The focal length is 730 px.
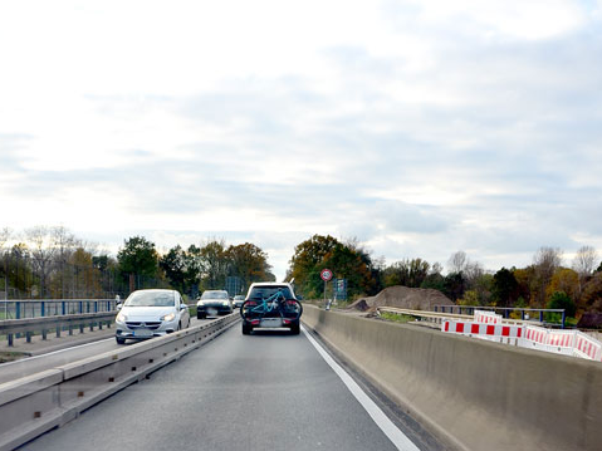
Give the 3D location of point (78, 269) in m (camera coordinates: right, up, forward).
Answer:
(-15.14, -3.00, 49.72)

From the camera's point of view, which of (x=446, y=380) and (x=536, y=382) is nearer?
(x=536, y=382)

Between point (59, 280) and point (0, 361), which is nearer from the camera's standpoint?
point (0, 361)

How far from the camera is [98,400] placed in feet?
29.8

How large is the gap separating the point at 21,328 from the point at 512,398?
15686mm

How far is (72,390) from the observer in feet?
26.7

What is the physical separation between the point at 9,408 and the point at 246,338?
1753 cm

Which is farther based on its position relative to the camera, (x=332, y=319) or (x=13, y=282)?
(x=13, y=282)

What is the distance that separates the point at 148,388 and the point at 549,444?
7.10m

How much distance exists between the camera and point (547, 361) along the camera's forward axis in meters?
4.82

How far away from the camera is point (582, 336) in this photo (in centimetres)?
1952

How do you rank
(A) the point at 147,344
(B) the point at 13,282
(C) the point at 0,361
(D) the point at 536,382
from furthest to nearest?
(B) the point at 13,282 → (C) the point at 0,361 → (A) the point at 147,344 → (D) the point at 536,382

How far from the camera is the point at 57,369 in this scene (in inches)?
301

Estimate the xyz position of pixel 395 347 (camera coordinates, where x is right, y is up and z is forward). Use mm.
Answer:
(1410, -1824, 10890)

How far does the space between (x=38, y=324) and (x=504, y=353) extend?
16932 mm

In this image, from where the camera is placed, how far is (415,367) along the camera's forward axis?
9038 mm

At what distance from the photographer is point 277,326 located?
25.0 m

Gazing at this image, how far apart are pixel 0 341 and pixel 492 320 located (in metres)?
18.5

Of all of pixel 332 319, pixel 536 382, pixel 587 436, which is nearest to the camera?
pixel 587 436

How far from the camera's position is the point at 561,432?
4.45 m

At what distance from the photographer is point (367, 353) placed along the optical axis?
13844 mm

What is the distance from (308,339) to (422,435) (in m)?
16.7

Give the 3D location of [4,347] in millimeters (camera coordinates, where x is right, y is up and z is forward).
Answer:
(-7696, -3168, 18969)
